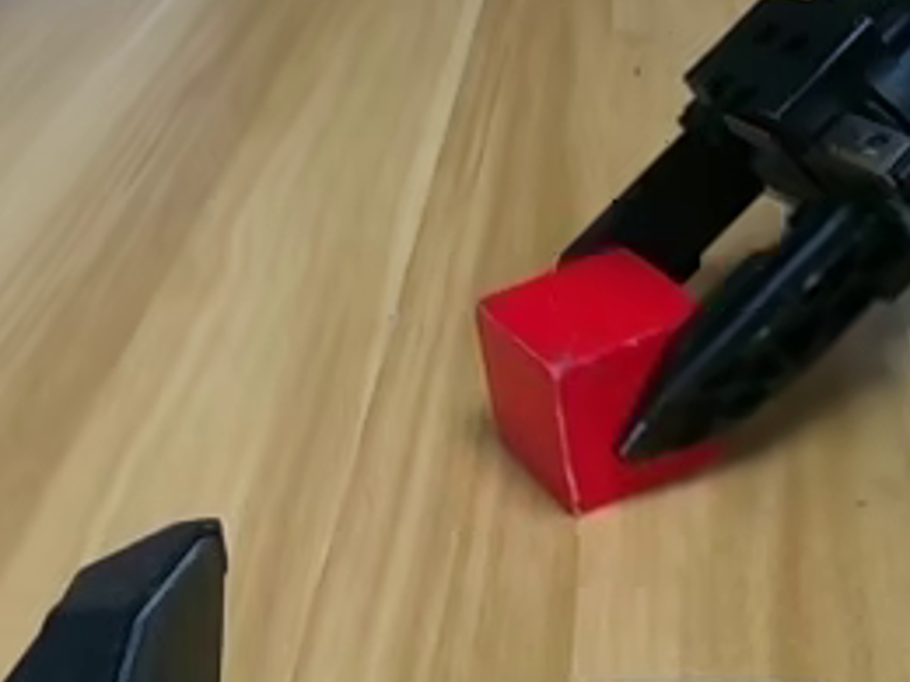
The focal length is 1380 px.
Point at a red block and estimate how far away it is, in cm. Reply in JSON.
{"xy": [572, 337], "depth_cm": 30.3}
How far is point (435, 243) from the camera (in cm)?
43.3
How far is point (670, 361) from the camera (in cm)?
30.0
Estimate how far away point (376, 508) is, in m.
0.328
